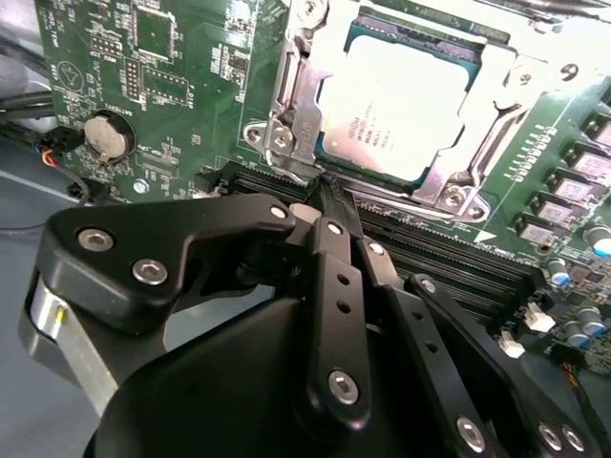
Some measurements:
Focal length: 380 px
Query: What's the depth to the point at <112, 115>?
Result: About 16.6 cm from the camera.
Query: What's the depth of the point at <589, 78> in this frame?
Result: It's about 11.6 cm away.
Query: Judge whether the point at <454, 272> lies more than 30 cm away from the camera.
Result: no
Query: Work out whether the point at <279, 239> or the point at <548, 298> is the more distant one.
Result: The point at <548, 298> is more distant.
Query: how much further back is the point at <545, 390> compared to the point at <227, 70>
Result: Roughly 3.1 cm farther from the camera.
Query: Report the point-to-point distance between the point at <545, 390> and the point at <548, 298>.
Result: Estimated: 5.6 cm.
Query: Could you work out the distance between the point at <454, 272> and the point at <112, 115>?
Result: roughly 16.7 cm
